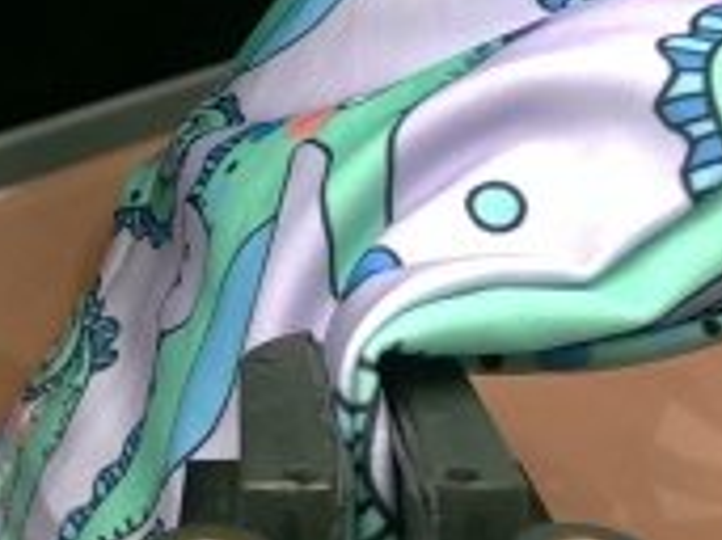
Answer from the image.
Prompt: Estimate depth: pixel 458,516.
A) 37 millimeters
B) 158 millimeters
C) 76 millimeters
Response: C)

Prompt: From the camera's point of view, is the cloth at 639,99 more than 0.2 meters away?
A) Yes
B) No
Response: B)

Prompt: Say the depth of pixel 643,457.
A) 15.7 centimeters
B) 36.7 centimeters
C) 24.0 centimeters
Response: C)

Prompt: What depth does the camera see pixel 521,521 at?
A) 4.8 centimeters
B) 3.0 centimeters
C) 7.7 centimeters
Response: C)

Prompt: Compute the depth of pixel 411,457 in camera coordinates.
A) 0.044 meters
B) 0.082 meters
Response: B)

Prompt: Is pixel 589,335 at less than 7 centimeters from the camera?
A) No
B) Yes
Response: A)

